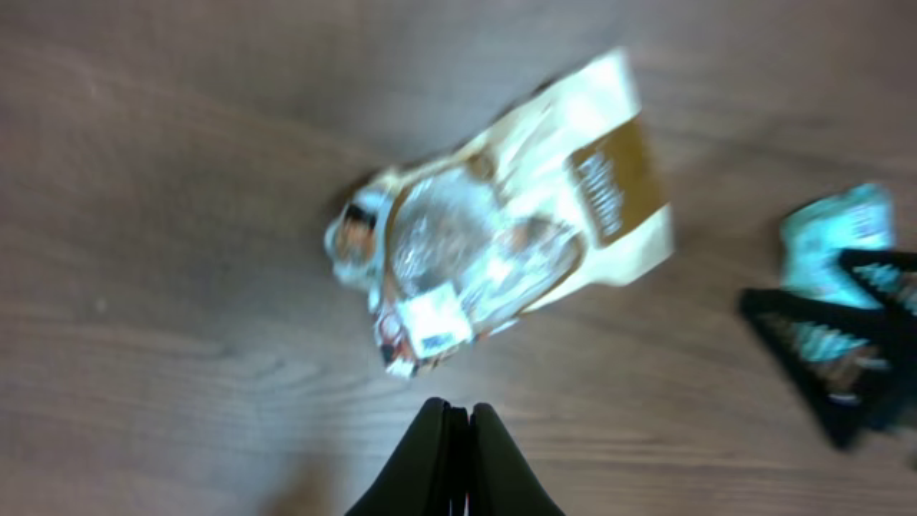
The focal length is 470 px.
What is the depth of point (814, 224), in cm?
33.5
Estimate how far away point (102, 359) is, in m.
0.311
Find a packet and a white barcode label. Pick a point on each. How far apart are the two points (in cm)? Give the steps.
Packet: at (482, 230), depth ≈ 28.6 cm
White barcode label: at (431, 313), depth ≈ 29.8 cm
Difference in the image plane ≈ 6.1 cm
Depth difference = 29.8 - 28.6 = 1.2 cm
Distance = sqrt(difference in the image plane^2 + depth difference^2) = sqrt(6.1^2 + 1.2^2) = 6.2 cm
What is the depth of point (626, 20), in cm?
29.5
